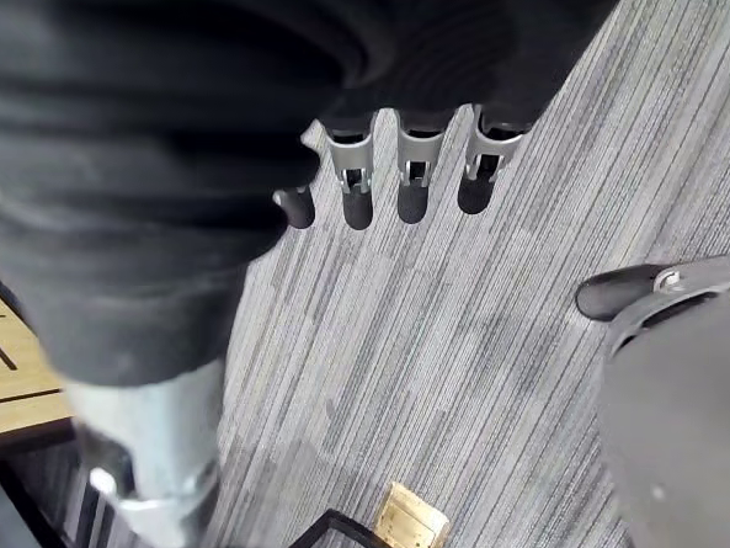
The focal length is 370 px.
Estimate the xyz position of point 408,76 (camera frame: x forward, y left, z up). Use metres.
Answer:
(0.075, -0.008, 0.038)

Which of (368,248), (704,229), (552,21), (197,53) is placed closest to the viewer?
(197,53)

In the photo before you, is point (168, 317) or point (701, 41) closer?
point (168, 317)

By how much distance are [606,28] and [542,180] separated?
0.709 ft

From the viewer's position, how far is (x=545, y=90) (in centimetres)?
9.1

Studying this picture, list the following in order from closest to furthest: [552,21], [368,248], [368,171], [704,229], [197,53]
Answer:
[197,53], [552,21], [368,171], [704,229], [368,248]

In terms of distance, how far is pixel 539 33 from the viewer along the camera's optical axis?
7.1cm

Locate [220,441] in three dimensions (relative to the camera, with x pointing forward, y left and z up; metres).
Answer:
(0.811, 0.320, -0.373)

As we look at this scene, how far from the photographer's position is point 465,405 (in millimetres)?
591

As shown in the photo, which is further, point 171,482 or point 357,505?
point 357,505

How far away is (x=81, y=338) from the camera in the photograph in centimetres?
5.8

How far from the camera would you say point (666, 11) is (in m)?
0.508

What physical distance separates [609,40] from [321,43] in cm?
65.3

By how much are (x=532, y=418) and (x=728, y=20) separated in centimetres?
57.3

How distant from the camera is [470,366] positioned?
0.591m

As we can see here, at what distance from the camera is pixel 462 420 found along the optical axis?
23.35 inches

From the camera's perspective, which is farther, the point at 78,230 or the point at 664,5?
the point at 664,5

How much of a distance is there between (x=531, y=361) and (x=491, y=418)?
10.5cm

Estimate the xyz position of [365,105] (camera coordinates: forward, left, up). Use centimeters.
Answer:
(8.3, 0.0, 3.7)

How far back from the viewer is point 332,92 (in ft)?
0.209

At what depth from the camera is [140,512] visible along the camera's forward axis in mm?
75

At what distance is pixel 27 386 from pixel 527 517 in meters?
1.115
